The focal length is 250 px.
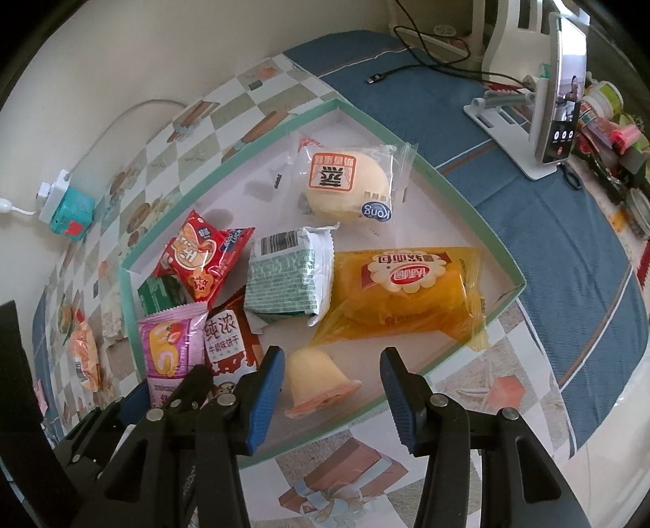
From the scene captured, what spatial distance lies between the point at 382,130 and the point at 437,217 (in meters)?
0.086

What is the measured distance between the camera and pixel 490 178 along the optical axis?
181mm

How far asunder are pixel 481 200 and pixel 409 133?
95 millimetres

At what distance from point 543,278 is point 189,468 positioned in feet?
0.823

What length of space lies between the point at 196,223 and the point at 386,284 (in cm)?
15.7

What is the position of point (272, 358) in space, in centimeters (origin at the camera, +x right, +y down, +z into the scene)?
(-2.3, 4.1, 10.2)

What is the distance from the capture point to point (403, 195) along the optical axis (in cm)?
15.6

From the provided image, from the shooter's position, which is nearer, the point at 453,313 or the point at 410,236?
the point at 453,313

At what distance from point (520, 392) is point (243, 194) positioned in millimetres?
292

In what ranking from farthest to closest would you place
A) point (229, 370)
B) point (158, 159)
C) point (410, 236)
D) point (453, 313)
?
point (158, 159) > point (410, 236) > point (229, 370) > point (453, 313)

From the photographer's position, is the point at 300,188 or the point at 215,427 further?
the point at 300,188

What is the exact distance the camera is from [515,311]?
5.66 inches

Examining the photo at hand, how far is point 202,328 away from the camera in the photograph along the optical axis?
0.489ft

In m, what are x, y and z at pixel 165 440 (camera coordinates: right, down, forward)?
(-0.050, 0.053, 0.051)

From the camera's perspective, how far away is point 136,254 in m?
0.215

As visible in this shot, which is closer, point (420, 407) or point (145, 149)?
point (420, 407)

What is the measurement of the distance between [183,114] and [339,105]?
0.988 ft

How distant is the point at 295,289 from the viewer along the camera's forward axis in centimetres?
13.5

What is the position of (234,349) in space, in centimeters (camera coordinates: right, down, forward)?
(-6.1, 5.6, 15.2)

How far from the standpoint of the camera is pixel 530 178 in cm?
17.0

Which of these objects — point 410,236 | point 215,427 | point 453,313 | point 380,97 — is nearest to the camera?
point 215,427

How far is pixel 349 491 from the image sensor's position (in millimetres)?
124

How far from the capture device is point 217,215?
8.93 inches
